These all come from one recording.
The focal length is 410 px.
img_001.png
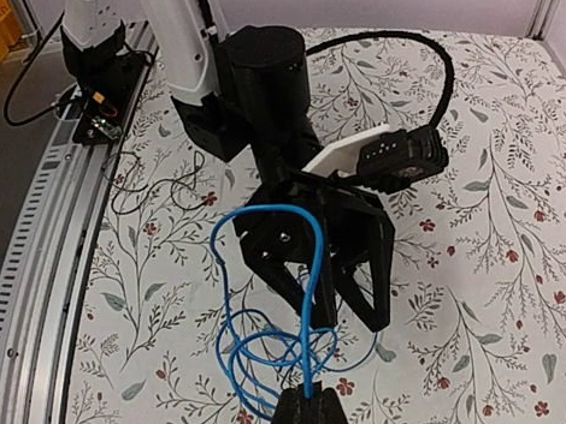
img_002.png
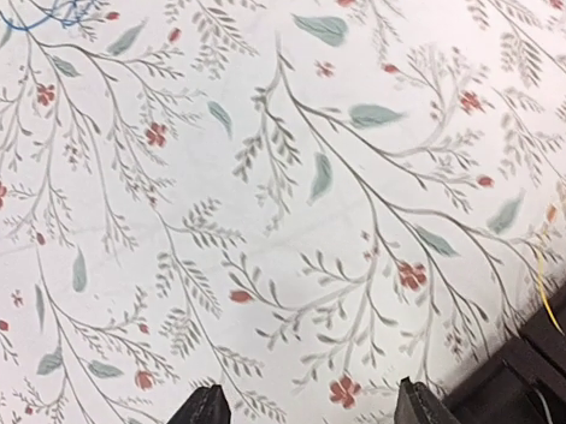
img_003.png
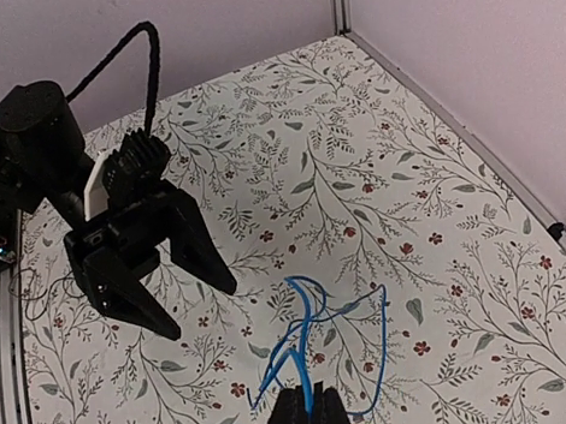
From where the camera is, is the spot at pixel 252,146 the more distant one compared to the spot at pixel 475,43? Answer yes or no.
Yes.
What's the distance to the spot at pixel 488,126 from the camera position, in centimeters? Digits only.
54.7
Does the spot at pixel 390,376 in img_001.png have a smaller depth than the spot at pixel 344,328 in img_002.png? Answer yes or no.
No.
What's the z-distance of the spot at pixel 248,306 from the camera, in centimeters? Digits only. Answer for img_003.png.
47.0
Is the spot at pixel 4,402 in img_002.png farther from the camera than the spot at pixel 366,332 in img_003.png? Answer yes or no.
No.
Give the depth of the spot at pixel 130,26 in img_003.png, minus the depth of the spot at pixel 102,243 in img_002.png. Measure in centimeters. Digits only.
45.1
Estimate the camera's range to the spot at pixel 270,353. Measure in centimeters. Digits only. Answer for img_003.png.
43.3
